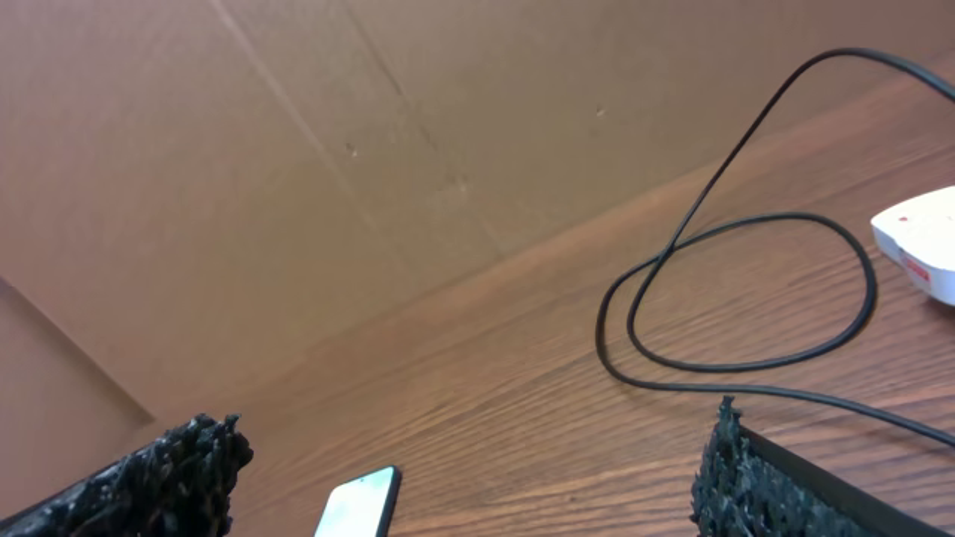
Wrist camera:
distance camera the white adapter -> The depth is 0.253 meters.
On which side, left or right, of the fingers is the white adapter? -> I'd say right.
